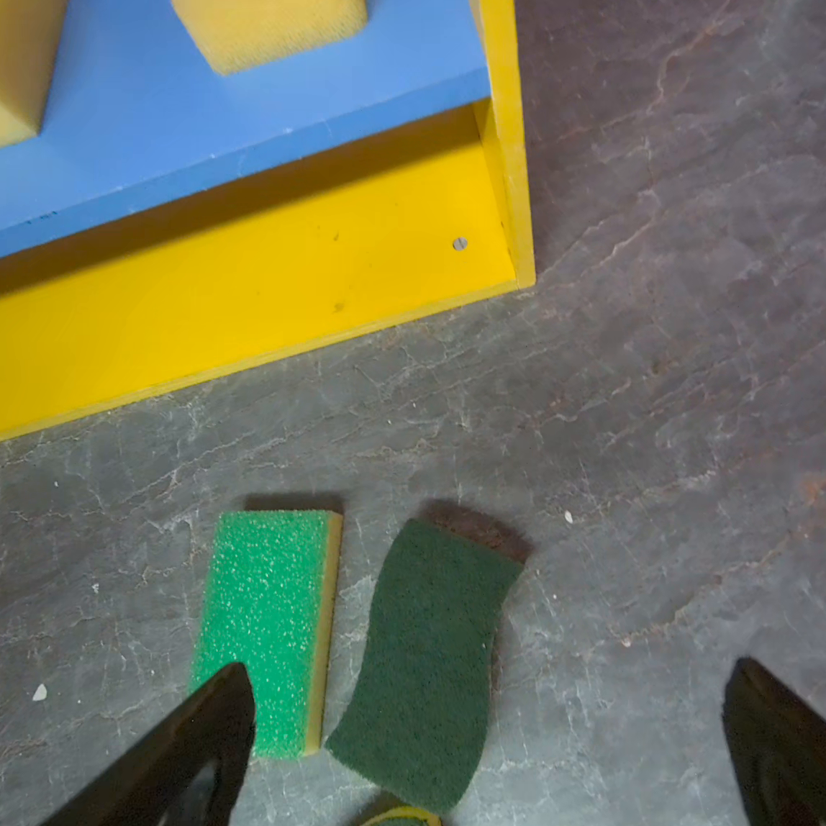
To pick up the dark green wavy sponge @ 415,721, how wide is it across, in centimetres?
approximately 6.3 centimetres
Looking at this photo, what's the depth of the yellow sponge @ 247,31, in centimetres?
approximately 19.2 centimetres
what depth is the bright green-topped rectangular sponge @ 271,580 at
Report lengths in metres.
approximately 0.264 metres
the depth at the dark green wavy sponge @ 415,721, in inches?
approximately 9.0 inches
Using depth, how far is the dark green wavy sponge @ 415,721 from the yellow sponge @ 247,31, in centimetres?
approximately 28.5 centimetres
